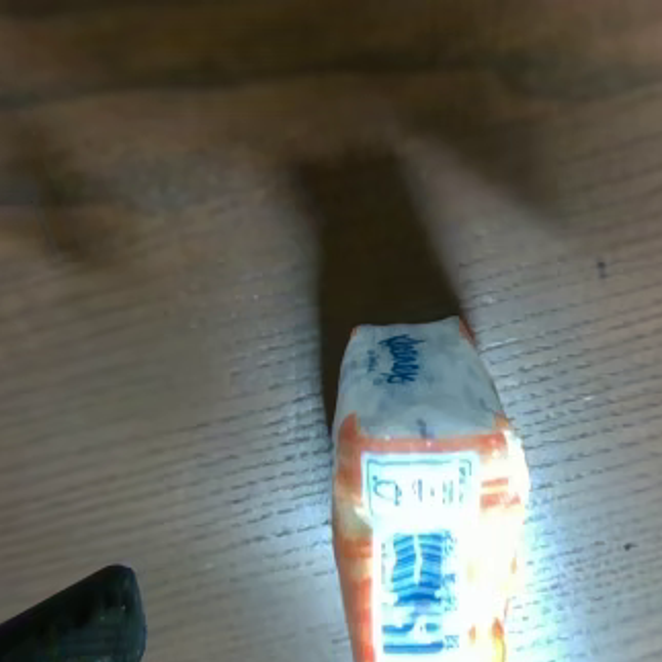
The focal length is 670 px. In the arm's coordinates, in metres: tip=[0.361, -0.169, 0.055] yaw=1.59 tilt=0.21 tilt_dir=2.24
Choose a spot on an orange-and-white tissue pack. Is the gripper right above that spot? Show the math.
Orange-and-white tissue pack: pixel (433, 482)
Going straight down, the gripper lands at: (412, 556)
Offset right in the image ≈ 0.003 m
Offset up in the image ≈ 0.013 m
Image right, in the arm's axes = (cos(yaw), sin(yaw)) = (cos(1.59), sin(1.59)) = (-0.019, 1.000)
Image up, in the arm's axes = (-sin(yaw), cos(yaw)) = (-1.000, -0.019)
Move = offset right × image right + offset up × image up = 0.003 × (-0.019, 1.000) + 0.013 × (-1.000, -0.019) = (-0.013, 0.003) m
Target = tip + move = (0.361, -0.169) + (-0.013, 0.003) = (0.348, -0.166) m
Distance to move = √((-0.013)² + 0.003²) = 0.013 m
Lined up (within 0.02 m)? 0.013 < 0.02, so yes
